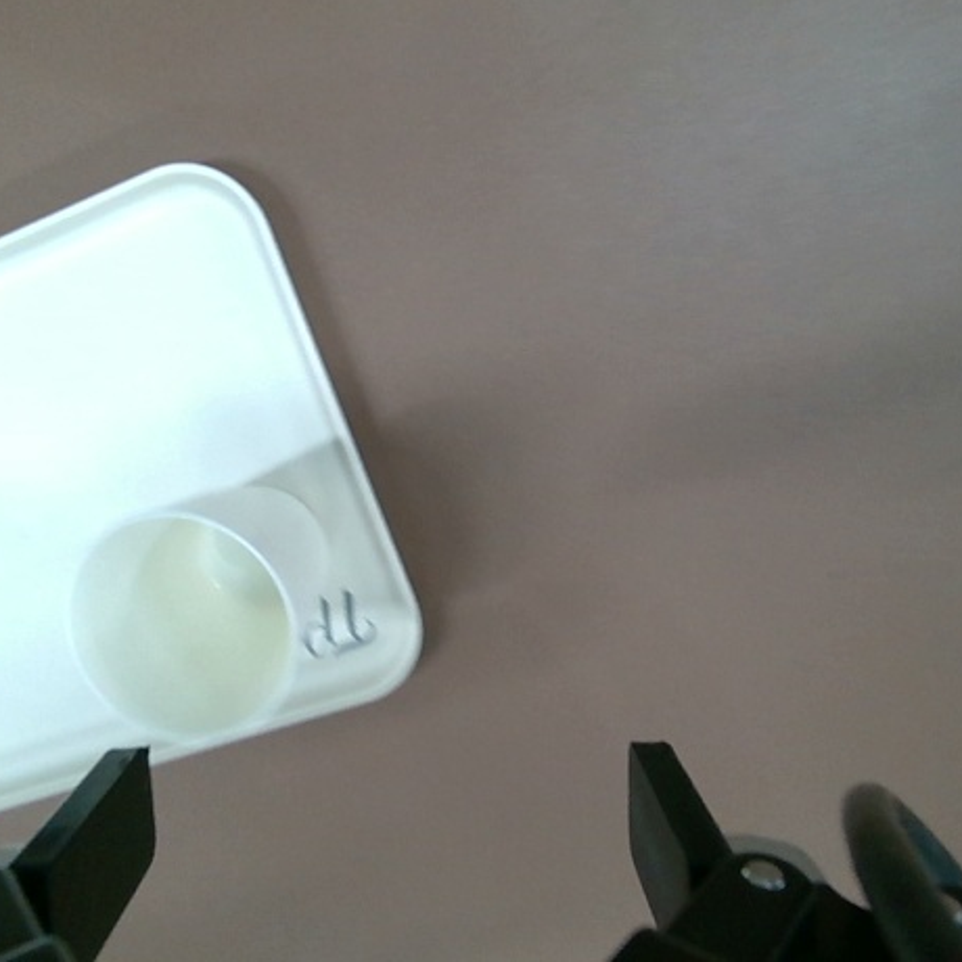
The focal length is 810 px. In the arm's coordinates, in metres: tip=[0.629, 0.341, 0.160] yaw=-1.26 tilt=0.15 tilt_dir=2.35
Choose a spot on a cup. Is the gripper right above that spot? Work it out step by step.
Cup: at (195, 594)
Spot straight below the gripper: (467, 540)
Offset right in the picture ≈ -0.111 m
Offset up in the picture ≈ -0.023 m
Picture right, in the arm's axes = (cos(yaw), sin(yaw)) = (cos(-1.26), sin(-1.26)) = (0.306, -0.952)
Picture up, in the arm's axes = (-sin(yaw), cos(yaw)) = (0.952, 0.306)
Move = offset right × picture right + offset up × picture up = -0.111 × (0.306, -0.952) + (-0.023) × (0.952, 0.306) = (-0.056, 0.099) m
Target = tip + move = (0.629, 0.341) + (-0.056, 0.099) = (0.573, 0.440) m
Distance to move = √((-0.056)² + 0.099²) = 0.114 m
Lined up (within 0.02 m)? 0.114 ≥ 0.02, so no
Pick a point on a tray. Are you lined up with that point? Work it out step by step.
Tray: at (111, 364)
Spot straight below the gripper: (467, 540)
Offset right in the picture ≈ -0.139 m
Offset up in the picture ≈ 0.070 m
Picture right, in the arm's axes = (cos(yaw), sin(yaw)) = (cos(-1.26), sin(-1.26)) = (0.306, -0.952)
Picture up, in the arm's axes = (-sin(yaw), cos(yaw)) = (0.952, 0.306)
Move = offset right × picture right + offset up × picture up = -0.139 × (0.306, -0.952) + 0.070 × (0.952, 0.306) = (0.024, 0.154) m
Target = tip + move = (0.629, 0.341) + (0.024, 0.154) = (0.653, 0.495) m
Distance to move = √(0.024² + 0.154²) = 0.156 m
Lined up (within 0.02 m)? 0.156 ≥ 0.02, so no
